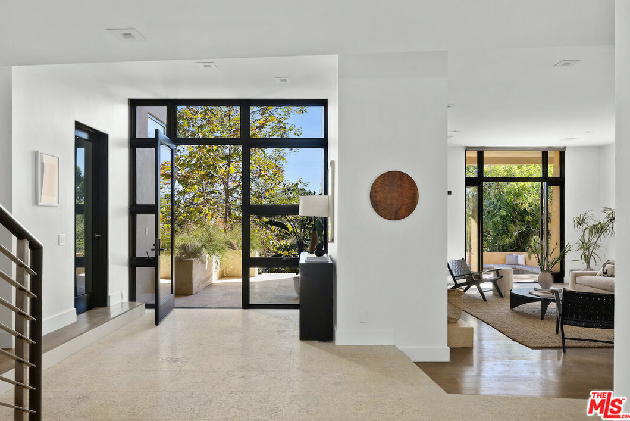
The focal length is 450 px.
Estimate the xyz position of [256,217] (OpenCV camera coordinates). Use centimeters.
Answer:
(-75, 9, 582)

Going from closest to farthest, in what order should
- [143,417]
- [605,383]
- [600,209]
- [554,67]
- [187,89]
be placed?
[143,417] → [605,383] → [554,67] → [187,89] → [600,209]

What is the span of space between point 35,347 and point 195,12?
77.2 inches

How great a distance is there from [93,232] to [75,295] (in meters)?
0.75

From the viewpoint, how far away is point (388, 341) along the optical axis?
4035mm

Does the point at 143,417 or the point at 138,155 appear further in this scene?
the point at 138,155

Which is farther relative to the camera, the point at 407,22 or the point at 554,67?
the point at 554,67

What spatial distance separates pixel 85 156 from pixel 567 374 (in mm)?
5304

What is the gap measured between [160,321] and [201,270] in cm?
163

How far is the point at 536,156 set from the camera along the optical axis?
30.4 feet

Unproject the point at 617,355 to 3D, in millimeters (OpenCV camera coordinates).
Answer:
(853, 408, 1272)

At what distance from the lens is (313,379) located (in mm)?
3214

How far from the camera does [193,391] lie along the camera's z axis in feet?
9.84

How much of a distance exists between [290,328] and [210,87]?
2.88m

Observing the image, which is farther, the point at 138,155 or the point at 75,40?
the point at 138,155

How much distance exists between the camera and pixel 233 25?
284 cm

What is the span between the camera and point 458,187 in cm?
914

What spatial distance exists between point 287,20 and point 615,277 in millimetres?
2253

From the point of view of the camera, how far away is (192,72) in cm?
469

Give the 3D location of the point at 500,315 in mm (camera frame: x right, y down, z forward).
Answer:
(2530, 1428, 6147)

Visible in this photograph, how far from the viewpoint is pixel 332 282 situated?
13.9 feet

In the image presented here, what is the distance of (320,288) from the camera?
421 cm

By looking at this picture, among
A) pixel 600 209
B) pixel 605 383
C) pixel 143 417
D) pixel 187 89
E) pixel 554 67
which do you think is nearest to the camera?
pixel 143 417
